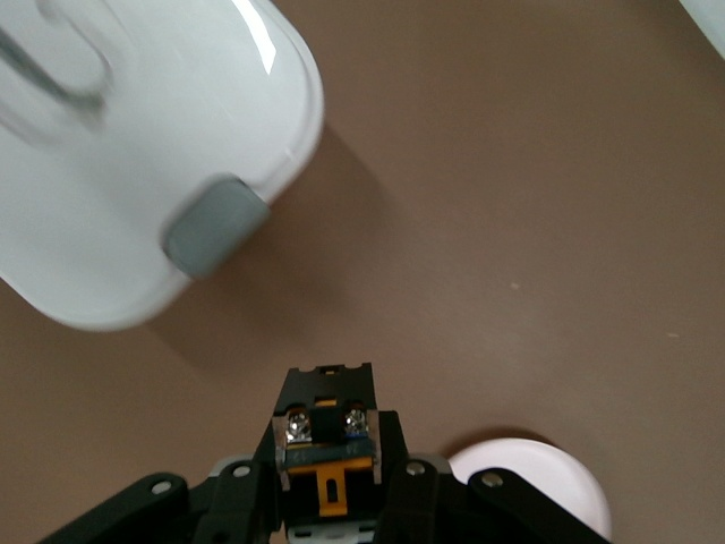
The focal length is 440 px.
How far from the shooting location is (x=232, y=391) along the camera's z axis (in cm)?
43.1

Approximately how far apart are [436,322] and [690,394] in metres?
0.267

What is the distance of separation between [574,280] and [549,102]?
17.2 cm

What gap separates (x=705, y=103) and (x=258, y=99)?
42.2 centimetres

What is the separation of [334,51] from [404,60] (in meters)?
0.066

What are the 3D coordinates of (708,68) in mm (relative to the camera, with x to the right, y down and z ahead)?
(325, -194, 412)

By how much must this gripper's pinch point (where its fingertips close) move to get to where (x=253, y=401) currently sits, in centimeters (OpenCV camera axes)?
(-10.0, 6.7, 26.8)

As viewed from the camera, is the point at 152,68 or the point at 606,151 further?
the point at 606,151

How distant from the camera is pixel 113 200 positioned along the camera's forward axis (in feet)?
0.864

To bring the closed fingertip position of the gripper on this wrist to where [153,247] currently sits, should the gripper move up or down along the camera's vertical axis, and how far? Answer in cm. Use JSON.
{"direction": "up", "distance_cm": 7.6}

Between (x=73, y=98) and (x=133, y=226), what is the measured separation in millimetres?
84

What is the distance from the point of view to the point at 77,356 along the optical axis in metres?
0.428

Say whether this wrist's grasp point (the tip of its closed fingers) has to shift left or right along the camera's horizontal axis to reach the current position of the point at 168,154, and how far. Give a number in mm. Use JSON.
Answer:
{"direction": "left", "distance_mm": 107}

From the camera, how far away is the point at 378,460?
11.6cm

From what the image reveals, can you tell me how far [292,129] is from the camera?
0.260 meters

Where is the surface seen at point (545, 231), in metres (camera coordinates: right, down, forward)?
(0.174, -0.041, 0.422)

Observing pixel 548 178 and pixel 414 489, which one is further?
pixel 548 178

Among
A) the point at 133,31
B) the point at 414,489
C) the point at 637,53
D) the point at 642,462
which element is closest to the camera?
the point at 414,489

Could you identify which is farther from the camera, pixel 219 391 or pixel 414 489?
pixel 219 391

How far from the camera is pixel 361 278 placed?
0.424m

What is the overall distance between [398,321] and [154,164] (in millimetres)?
255

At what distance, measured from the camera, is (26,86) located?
260mm

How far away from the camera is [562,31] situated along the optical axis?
409mm

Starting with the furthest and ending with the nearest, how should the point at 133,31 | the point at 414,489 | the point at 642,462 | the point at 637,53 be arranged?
the point at 642,462
the point at 637,53
the point at 133,31
the point at 414,489

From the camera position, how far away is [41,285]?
26.8 centimetres

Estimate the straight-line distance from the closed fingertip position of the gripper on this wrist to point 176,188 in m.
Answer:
0.181

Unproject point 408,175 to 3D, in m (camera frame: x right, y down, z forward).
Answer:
(0.041, -0.094, 0.418)
